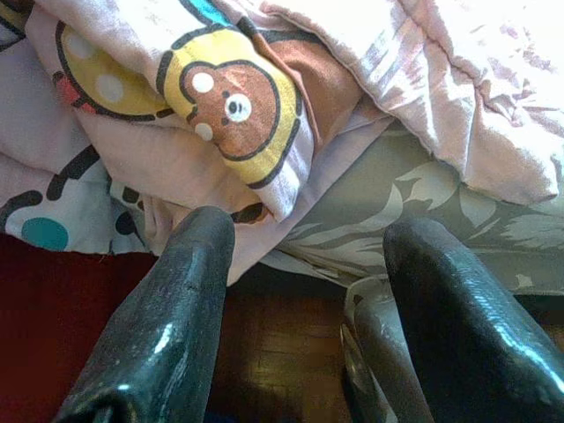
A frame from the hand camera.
**I need to know which of the spot at pixel (157, 163) and the spot at pixel (500, 211) is farther from the camera.**
the spot at pixel (500, 211)

**Who's farther from the camera here, the spot at pixel (443, 161) or the spot at pixel (42, 52)?**
the spot at pixel (443, 161)

**From this vantage point, how far off is the spot at pixel (226, 195)?**
19.3 cm

**How far does the spot at pixel (284, 97) lie from the point of view of this shot?**
17.2 cm

